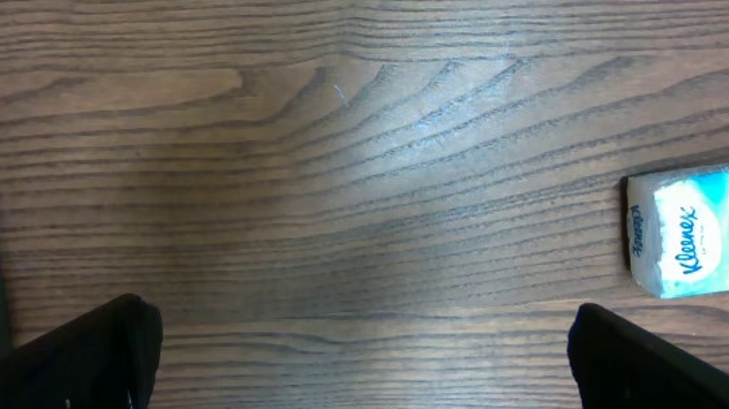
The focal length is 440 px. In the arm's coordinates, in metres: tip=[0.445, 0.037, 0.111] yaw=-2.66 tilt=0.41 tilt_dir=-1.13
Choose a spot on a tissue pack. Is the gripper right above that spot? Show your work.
Tissue pack: pixel (710, 211)
Going straight down, the gripper lands at: (353, 226)
Gap right in the picture ~ 0.152 m
Gap up in the picture ~ 0.013 m
Picture right, in the arm's axes = (cos(yaw), sin(yaw)) = (cos(-2.66), sin(-2.66)) = (-0.886, -0.463)
Picture up, in the arm's axes = (-sin(yaw), cos(yaw)) = (0.463, -0.886)
Move = gap right * picture right + gap up * picture up = 0.152 * (-0.886, -0.463) + 0.013 * (0.463, -0.886) = (-0.129, -0.082) m
New position = tip + move = (0.445, 0.037) + (-0.129, -0.082) = (0.316, -0.045) m
Distance to move = sqrt((-0.129)**2 + (-0.082)**2) = 0.153 m
Lined up (within 0.02 m)? 0.153 >= 0.02, so no
